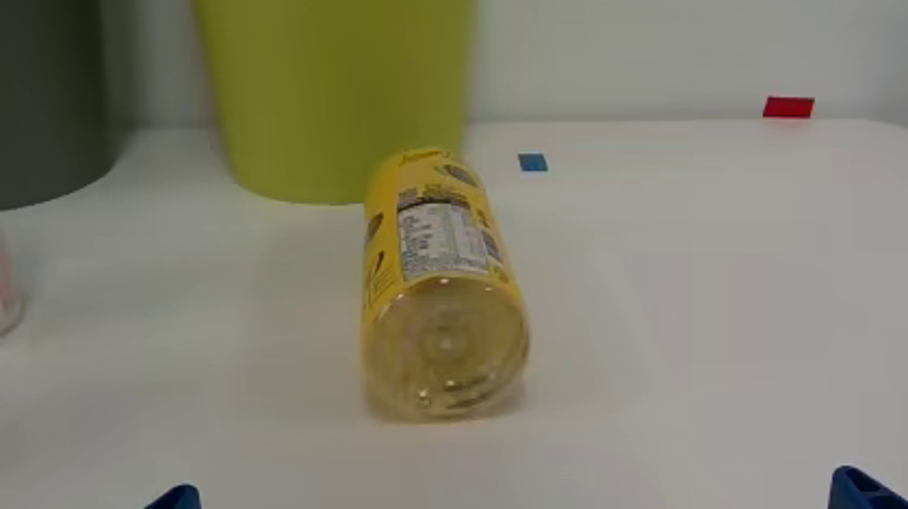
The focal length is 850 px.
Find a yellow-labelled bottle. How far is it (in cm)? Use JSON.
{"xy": [443, 304], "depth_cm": 30.7}
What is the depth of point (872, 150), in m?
0.662
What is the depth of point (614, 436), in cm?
32.5
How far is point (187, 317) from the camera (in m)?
0.399
